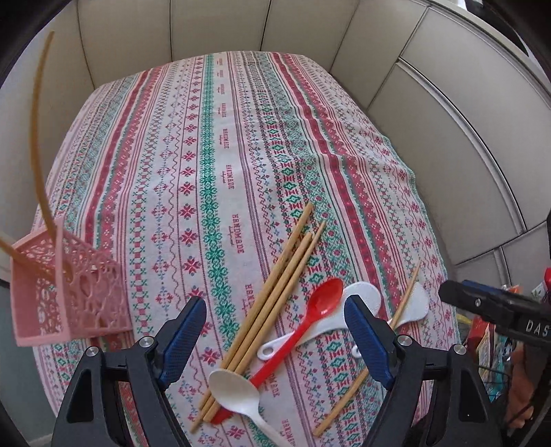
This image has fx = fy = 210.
distance camera to the table at (220, 144) (m):
0.252
lens-to-point (103, 208) distance (m):
0.184
estimated depth of point (322, 177) (m):
0.256
range to point (441, 167) (m):
0.520
point (392, 228) distance from lens (m):
0.254
distance from camera to point (379, 168) (m):
0.280
